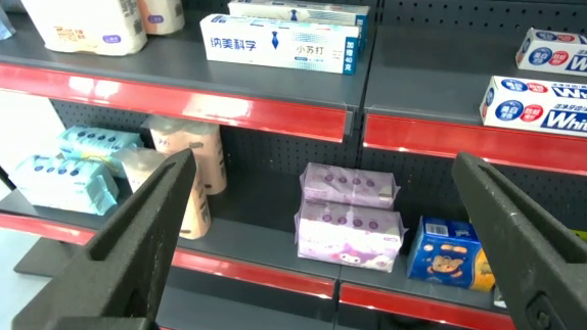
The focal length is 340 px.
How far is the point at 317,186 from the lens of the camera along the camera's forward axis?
28.90 inches

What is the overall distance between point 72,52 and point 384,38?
499 millimetres

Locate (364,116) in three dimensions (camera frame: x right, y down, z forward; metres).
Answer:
(0.088, -0.059, 0.415)

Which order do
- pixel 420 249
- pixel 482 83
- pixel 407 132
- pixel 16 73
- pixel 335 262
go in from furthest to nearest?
1. pixel 335 262
2. pixel 420 249
3. pixel 16 73
4. pixel 482 83
5. pixel 407 132

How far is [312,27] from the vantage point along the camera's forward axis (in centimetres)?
45.8

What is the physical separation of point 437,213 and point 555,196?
270 millimetres

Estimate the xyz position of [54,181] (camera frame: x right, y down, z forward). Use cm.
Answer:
(-54.6, 3.8, 78.1)

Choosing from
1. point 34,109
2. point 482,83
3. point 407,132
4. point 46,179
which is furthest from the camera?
point 34,109

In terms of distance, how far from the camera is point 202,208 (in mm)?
716

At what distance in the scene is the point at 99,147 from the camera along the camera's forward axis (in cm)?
83.8

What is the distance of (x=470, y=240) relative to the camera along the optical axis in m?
0.579

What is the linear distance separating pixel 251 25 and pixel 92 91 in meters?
0.244

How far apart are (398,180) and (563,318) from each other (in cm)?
80.9

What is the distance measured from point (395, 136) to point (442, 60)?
0.191m

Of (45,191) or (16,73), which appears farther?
(45,191)

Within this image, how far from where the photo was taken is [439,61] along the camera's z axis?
505 mm

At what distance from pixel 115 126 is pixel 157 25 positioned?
1.644 feet

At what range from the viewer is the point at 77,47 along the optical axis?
0.524 meters

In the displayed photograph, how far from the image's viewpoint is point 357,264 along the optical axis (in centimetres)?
67.6

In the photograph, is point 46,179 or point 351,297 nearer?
point 351,297

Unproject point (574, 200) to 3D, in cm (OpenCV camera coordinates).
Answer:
(65.2, 8.3, 76.0)

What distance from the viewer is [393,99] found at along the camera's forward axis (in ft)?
1.376

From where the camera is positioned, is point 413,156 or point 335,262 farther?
point 413,156
